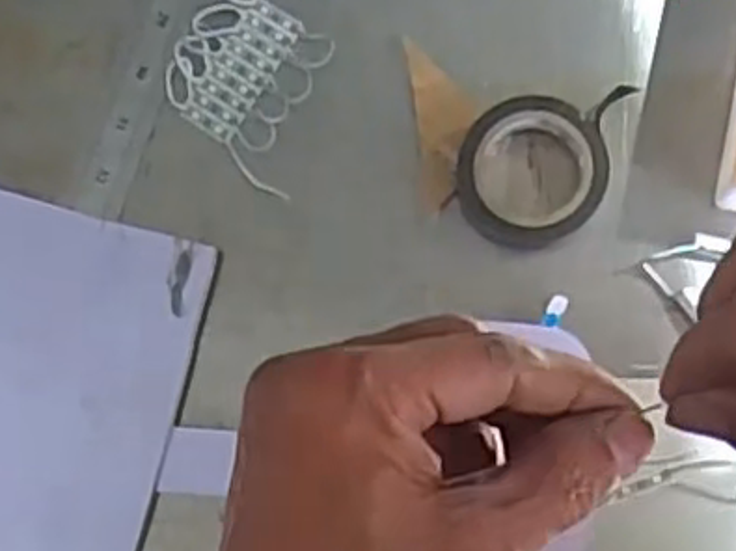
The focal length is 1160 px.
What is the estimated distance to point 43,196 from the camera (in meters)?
0.515

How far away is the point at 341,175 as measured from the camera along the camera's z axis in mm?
505

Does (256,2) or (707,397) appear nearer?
(707,397)

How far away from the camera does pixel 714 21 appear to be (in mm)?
503

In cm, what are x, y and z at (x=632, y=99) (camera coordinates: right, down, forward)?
(11.2, -7.4, 50.0)

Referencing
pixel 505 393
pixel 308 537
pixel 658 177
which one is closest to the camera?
pixel 308 537

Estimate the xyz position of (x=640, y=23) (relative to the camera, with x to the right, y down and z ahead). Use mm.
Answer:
(116, -108, 506)

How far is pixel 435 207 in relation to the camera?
50.3cm

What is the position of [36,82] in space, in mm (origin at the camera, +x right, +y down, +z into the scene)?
(-152, -88, 527)

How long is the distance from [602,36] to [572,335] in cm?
13.1

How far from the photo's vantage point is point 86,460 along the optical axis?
0.500m

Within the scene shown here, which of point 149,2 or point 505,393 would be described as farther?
point 149,2

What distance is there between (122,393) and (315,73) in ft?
0.536

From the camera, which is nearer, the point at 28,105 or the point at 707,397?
the point at 707,397

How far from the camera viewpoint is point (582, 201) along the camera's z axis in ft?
1.579

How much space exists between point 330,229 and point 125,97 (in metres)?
0.112

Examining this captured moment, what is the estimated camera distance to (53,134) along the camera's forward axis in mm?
521

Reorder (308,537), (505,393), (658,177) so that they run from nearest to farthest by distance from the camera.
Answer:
(308,537) → (505,393) → (658,177)

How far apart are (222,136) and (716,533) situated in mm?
266

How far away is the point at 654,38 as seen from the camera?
1.653 ft

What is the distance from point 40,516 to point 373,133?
0.731ft

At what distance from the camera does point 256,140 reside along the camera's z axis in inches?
20.07

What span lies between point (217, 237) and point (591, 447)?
0.253m
